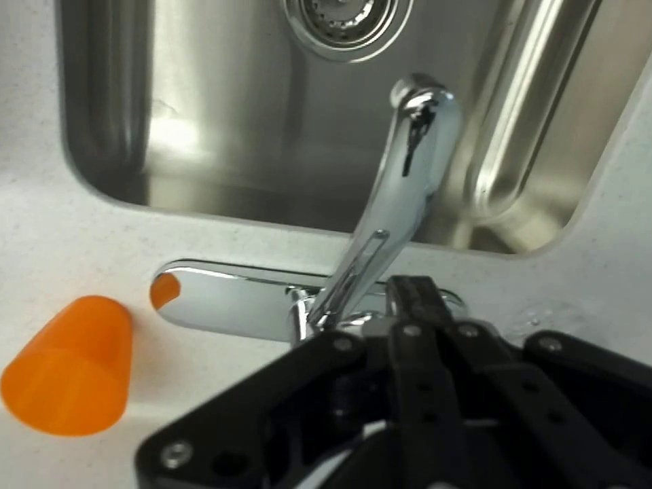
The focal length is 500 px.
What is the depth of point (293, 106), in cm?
47.1
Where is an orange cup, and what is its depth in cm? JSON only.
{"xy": [65, 379], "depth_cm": 36.5}
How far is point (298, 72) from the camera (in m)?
0.459
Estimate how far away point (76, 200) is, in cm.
34.3
